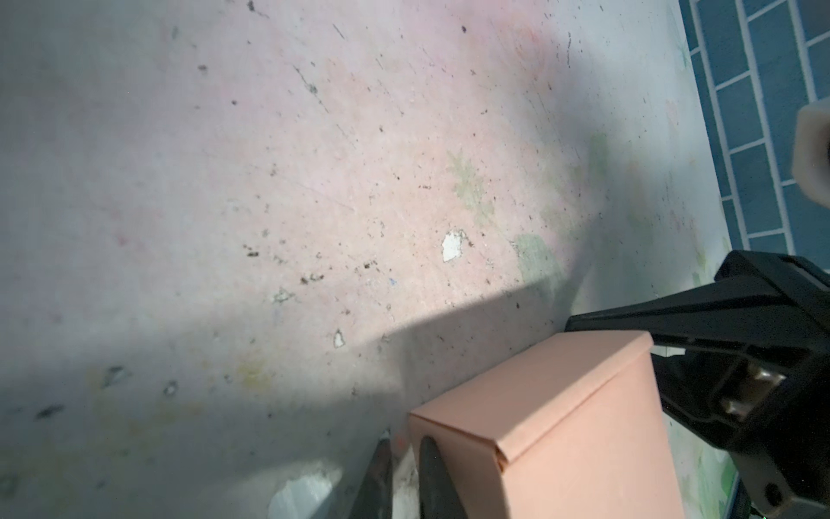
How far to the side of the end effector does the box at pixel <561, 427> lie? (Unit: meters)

Right 0.048 metres.

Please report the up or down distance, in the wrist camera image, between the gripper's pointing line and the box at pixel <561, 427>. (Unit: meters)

Up 0.013 metres.

